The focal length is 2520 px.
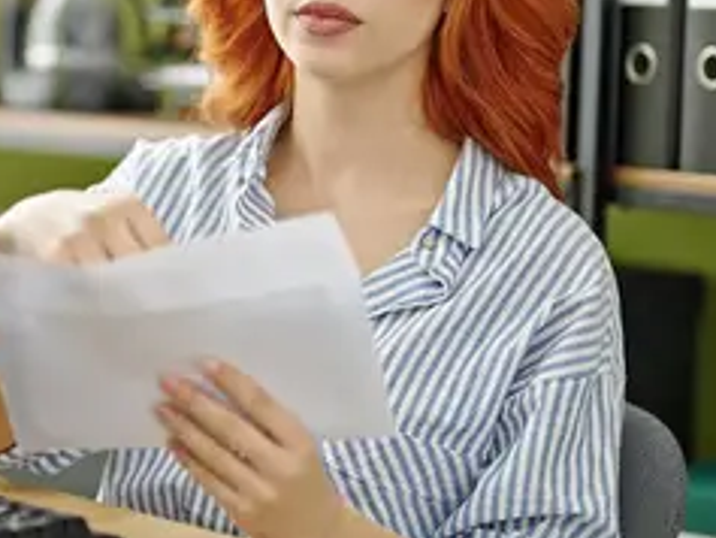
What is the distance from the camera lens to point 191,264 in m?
1.32

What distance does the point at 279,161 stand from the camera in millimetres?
1851

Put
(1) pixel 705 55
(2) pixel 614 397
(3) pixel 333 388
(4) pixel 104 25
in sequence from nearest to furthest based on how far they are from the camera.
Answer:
(3) pixel 333 388 < (2) pixel 614 397 < (1) pixel 705 55 < (4) pixel 104 25

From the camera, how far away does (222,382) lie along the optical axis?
139 centimetres

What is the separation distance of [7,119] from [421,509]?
1.23 metres

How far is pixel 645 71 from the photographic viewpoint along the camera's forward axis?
2282 mm

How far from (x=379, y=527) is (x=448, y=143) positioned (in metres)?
0.37

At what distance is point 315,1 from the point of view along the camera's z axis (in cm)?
173

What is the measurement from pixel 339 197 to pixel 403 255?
81 millimetres

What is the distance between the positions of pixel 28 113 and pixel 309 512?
4.92 feet

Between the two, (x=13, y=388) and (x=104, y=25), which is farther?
(x=104, y=25)

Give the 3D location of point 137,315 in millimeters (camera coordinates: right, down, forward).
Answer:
(-118, 25, 1346)

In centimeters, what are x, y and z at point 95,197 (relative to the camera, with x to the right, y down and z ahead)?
(-16, -4, 148)

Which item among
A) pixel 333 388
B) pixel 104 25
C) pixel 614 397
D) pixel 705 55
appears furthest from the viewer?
pixel 104 25

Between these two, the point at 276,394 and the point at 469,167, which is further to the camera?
the point at 469,167

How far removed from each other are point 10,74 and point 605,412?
149 cm

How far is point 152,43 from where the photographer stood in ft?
9.96

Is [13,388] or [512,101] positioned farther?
[512,101]

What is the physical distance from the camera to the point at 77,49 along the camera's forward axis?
9.55 feet

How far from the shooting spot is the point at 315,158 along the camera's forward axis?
181 centimetres

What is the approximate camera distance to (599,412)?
65.6 inches

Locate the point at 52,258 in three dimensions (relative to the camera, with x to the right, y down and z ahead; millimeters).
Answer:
(-175, -6, 1437)

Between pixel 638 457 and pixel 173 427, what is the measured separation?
39 cm
